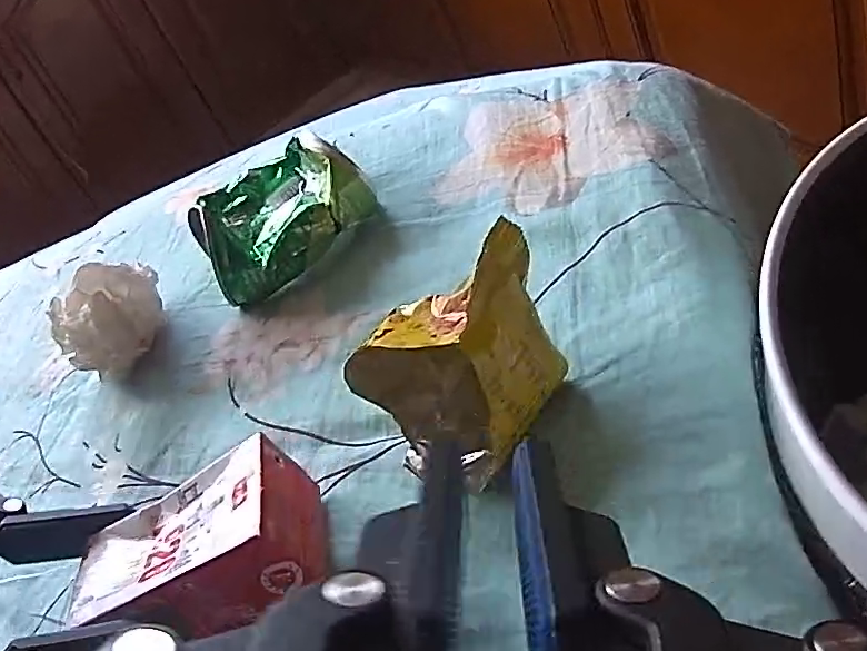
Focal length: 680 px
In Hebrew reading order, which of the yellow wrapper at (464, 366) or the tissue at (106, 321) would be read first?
the yellow wrapper
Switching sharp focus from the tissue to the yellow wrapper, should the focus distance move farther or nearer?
nearer
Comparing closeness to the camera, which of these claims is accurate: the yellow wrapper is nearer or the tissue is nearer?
the yellow wrapper is nearer
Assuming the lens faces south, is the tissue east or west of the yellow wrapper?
east
